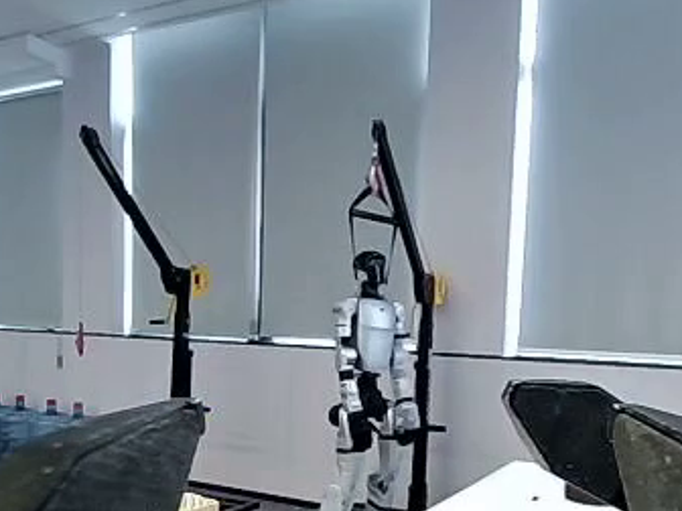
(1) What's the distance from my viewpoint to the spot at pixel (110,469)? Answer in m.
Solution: 0.072
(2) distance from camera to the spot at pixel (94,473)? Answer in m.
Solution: 0.069
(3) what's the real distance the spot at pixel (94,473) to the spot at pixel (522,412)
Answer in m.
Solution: 0.144
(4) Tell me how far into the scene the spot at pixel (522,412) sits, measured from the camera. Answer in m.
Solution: 0.183
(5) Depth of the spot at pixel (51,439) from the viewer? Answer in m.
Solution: 0.073
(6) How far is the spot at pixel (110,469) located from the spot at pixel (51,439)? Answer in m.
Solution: 0.007
